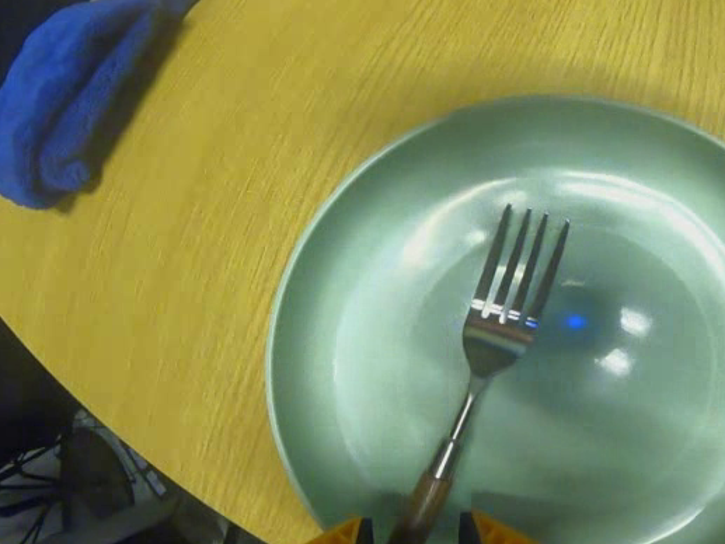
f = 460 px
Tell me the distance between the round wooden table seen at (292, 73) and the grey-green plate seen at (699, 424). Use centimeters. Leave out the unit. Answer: 25.3
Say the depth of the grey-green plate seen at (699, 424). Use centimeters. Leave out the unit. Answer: 12.3
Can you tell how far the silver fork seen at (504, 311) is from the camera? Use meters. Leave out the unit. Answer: 0.152
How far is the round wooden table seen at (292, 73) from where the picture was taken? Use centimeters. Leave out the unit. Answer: 21.5
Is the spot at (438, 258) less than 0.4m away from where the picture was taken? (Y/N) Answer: Y
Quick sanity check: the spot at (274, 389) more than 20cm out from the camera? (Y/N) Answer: N
